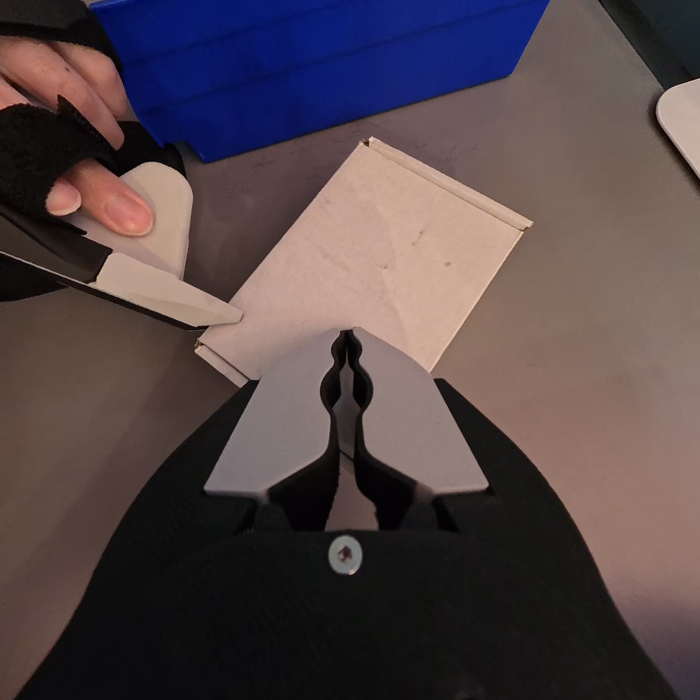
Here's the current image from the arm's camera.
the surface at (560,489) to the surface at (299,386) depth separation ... 0.079 metres.
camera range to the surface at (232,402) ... 0.088 metres.
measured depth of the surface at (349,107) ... 0.228 metres.
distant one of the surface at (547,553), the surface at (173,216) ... The surface at (173,216).
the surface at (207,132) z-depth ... 0.215 metres.
